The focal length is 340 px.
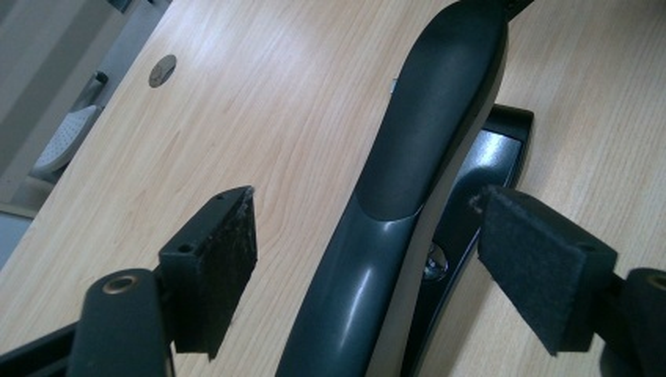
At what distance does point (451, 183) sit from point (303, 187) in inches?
5.87

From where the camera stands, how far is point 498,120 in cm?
20.2

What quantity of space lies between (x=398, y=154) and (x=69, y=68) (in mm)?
1540

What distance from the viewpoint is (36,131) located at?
120.2 cm

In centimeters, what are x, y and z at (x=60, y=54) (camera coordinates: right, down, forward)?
(-96.4, -47.4, 119.4)

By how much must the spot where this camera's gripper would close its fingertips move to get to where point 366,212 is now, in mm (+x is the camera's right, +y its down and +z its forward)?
(3, 2, 15)

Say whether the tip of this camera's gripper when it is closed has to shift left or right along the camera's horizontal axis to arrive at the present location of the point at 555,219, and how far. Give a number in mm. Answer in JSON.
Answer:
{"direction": "right", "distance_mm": 41}

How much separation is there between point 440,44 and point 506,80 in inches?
4.64

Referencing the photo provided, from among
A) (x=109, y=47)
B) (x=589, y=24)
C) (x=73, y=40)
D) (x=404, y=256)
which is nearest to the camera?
(x=404, y=256)

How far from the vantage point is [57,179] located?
5.490 ft

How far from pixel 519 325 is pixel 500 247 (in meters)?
0.111

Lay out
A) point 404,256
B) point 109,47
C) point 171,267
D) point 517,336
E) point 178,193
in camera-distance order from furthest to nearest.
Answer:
point 109,47
point 178,193
point 517,336
point 404,256
point 171,267

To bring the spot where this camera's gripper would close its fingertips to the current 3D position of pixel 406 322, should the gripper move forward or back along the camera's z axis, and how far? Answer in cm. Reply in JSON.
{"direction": "forward", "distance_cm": 2.6}

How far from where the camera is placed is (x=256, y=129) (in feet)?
1.024

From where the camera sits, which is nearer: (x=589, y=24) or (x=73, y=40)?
(x=589, y=24)

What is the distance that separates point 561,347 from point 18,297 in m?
0.534

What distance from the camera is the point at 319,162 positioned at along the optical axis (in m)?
0.266

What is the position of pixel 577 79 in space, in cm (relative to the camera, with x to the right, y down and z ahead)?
(14.5, -6.5, 20.1)

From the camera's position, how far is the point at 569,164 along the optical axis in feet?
0.615

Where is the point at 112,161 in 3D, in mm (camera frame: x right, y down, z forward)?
(-266, -33, 407)

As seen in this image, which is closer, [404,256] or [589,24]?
[404,256]

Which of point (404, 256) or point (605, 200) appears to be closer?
point (404, 256)

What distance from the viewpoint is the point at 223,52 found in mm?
382

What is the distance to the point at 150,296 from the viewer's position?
0.200 ft

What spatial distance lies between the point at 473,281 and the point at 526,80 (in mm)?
131

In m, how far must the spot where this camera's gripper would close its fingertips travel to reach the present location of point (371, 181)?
0.019

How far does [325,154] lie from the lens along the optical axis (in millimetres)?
266
